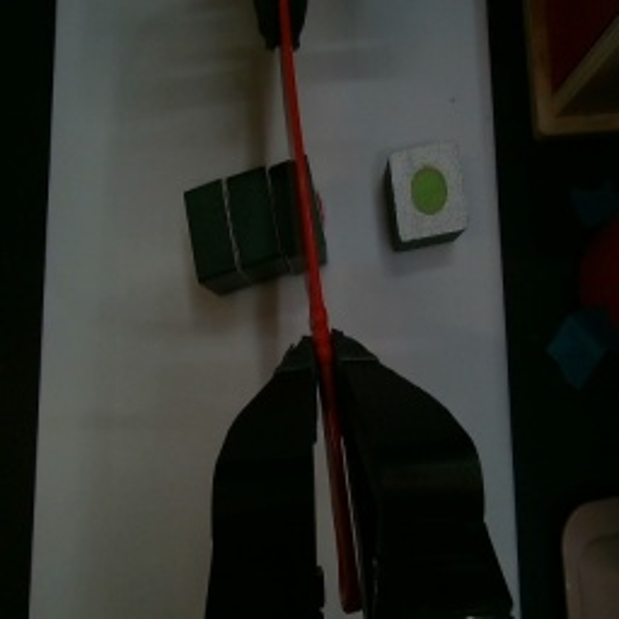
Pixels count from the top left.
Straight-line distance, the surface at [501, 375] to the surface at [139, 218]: 0.200 m.
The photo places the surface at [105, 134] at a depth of 0.207 m.
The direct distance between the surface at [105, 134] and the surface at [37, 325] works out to 0.086 m.
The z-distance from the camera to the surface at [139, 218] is 0.203 m.
